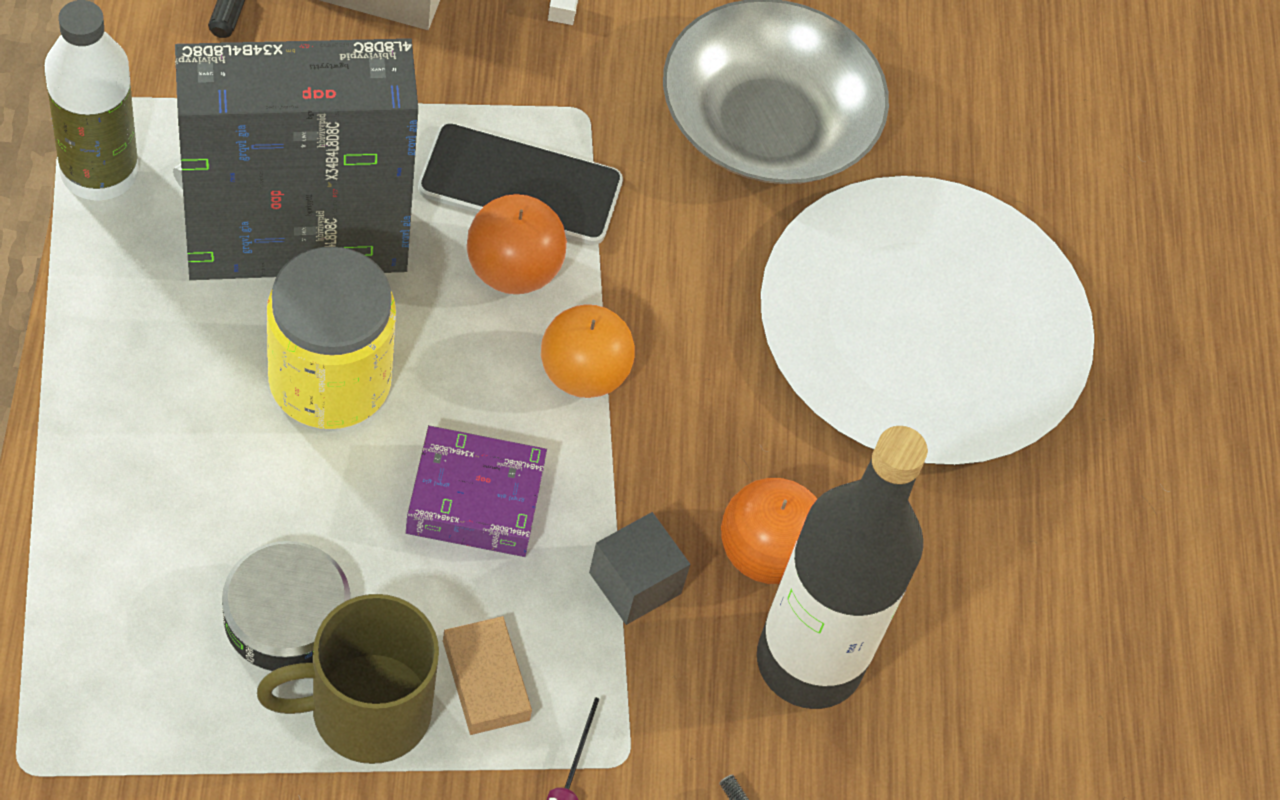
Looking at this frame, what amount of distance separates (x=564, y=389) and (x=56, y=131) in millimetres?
409

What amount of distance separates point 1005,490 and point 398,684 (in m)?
0.466

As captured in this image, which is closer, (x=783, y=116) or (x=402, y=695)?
(x=402, y=695)

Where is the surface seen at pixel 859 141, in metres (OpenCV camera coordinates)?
(0.170, -0.200, 1.895)

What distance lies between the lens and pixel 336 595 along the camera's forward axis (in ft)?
5.373

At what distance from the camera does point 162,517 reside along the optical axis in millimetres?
1690

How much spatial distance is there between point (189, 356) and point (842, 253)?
0.494m

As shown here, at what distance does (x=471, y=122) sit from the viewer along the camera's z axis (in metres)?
1.889

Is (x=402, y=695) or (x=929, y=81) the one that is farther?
(x=929, y=81)

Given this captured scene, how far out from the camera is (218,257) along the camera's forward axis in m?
1.765

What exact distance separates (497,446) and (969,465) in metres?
0.348

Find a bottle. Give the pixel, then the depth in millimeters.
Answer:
(845,578), 1514 millimeters

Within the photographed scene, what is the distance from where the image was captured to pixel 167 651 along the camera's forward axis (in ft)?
5.383

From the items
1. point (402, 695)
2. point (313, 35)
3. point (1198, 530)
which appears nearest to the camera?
point (402, 695)

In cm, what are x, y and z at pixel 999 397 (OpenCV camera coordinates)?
(26.6, -0.2, 181.4)

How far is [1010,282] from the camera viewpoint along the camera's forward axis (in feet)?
6.128

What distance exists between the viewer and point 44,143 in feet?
9.264

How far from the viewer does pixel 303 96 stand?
1634 mm
